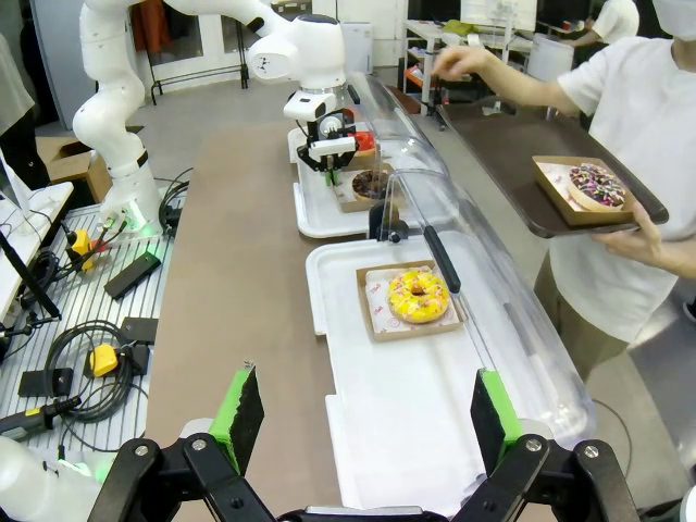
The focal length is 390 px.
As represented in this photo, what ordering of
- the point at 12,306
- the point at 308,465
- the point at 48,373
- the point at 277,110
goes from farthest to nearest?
the point at 277,110 > the point at 12,306 > the point at 48,373 > the point at 308,465

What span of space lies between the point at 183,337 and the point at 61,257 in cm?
64.5

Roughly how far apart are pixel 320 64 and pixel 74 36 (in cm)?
391.7

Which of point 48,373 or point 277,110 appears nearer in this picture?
point 48,373

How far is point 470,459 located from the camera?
16.96 inches

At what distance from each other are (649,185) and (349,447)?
0.586 metres

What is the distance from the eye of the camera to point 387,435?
461 millimetres

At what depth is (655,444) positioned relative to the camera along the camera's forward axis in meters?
1.181

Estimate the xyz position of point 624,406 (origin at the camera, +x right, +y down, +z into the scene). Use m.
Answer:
(1.179, 0.578, 1.335)

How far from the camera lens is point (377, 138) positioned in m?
0.624

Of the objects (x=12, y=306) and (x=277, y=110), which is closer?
(x=12, y=306)

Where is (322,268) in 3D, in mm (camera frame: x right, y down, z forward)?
(-44, -5, 656)

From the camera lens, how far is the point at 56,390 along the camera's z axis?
61.8 cm

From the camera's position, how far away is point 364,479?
1.380ft

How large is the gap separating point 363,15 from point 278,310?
4075 mm

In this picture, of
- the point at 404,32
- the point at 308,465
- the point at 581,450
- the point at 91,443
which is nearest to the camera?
the point at 581,450

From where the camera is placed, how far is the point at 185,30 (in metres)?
3.408

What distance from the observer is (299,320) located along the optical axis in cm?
59.9

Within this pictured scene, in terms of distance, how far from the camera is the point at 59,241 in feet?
3.100

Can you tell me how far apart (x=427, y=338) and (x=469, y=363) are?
2.79 inches

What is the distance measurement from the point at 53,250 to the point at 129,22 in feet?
11.413

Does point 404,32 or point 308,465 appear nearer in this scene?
point 308,465

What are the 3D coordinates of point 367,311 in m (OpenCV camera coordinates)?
(0.027, 0.061, 0.599)
